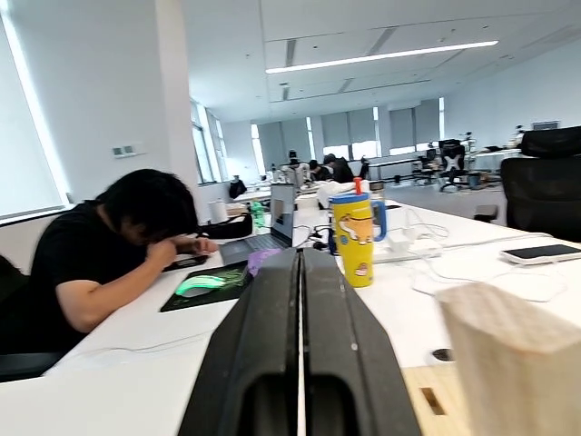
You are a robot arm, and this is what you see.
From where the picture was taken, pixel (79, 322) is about 66.4 cm away.
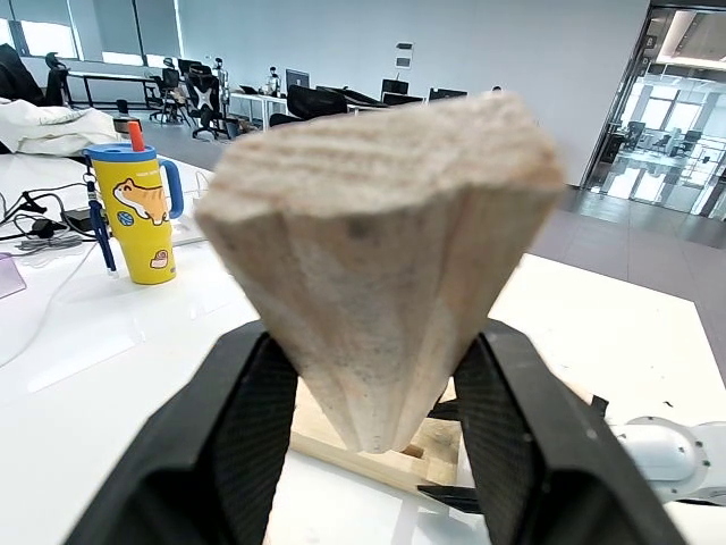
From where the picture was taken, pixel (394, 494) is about 31.4 cm away.
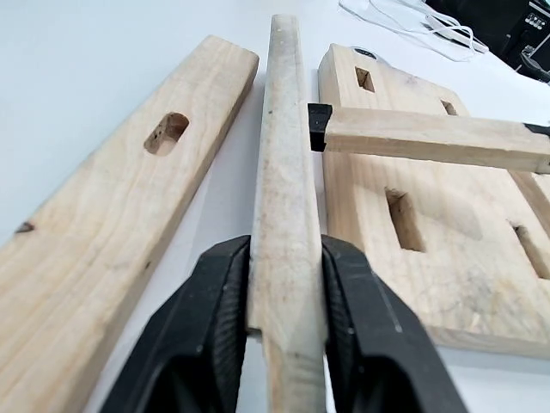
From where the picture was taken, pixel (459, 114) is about 22.9 cm away.
